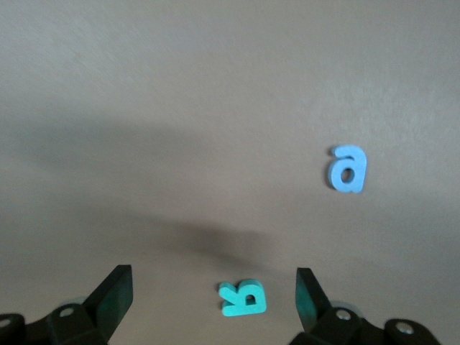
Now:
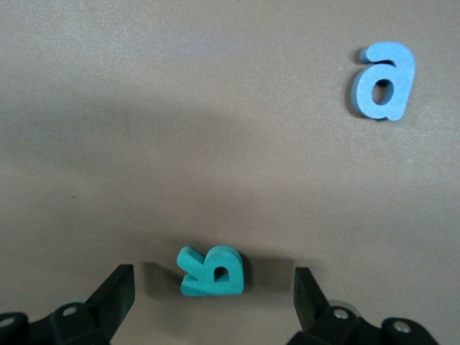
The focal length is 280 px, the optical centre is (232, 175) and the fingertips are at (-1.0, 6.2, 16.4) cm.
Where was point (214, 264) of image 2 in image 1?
[245, 293]
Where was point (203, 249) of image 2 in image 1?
[236, 282]
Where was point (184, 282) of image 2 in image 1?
[224, 307]
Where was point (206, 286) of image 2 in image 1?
[240, 308]
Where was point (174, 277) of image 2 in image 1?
[216, 304]
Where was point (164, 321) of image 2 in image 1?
[210, 335]
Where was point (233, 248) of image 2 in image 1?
[256, 280]
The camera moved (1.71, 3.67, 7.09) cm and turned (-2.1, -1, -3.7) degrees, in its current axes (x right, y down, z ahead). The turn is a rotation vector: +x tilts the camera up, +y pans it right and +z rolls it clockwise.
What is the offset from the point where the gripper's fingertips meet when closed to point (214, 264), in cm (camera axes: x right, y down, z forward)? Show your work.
Match in image 1: (245, 293)
Lens distortion: small
Corrected for the turn = (245, 293) rotated by (2.1, 1, 3.7) degrees = (242, 282)
Disparity in x = 242 - 214 = 28 px
Pixels from centre = 242 - 232 = 10 px
Depth = (focal length * move right - pixels from centre * move ahead) / disparity = (280 * 1.71 - 10 * 7.09) / 28 = (478.8 - 70.9) / 28 = 407.9 / 28 = 14.6 cm
Right of the camera = (x - centre x) * depth / focal length = (214 - 232) * 14.6 / 280 = -0.9 cm
Down from the camera = (y - centre y) * depth / focal length = (264 - 175) * 14.6 / 280 = 4.6 cm
From the fingertips = (right, down, depth) - fingertips = (-0.9, 4.6, 14.6) - (-1.0, 6.2, 16.4) = (0.1, -1.6, -1.8) cm
If I closed now, would that point be between the fingertips? maybe
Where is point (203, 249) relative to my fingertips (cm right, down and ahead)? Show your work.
Match in image 1: (236, 282)
Lens distortion: small
Corrected for the turn = (236, 282) rotated by (2.1, 1, 3.7) degrees = (234, 271)
Disparity in x = 234 - 203 = 31 px
Pixels from centre = 234 - 232 = 2 px
Depth = (focal length * move right - pixels from centre * move ahead) / disparity = (280 * 1.71 - 2 * 7.09) / 31 = (478.8 - 14.18) / 31 = 464.62 / 31 = 15.0 cm
Right of the camera = (x - centre x) * depth / focal length = (203 - 232) * 15.0 / 280 = -1.6 cm
Down from the camera = (y - centre y) * depth / focal length = (249 - 175) * 15.0 / 280 = 4.0 cm
From the fingertips = (right, down, depth) - fingertips = (-1.6, 4.0, 15.0) - (-1.0, 6.2, 16.4) = (-0.6, -2.2, -1.4) cm
If I closed now, would that point be between the fingertips? no
